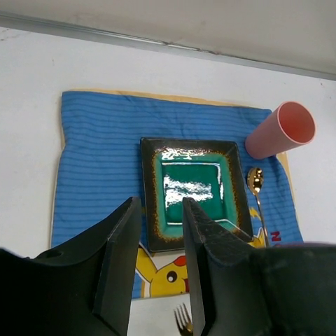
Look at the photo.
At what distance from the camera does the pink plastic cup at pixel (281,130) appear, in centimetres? 48 cm
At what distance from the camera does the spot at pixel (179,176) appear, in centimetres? 52 cm
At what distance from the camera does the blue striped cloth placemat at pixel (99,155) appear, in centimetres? 49 cm
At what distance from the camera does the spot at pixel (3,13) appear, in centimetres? 54 cm
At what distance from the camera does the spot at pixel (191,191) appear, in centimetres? 52 cm
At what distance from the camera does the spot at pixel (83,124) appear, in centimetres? 49 cm
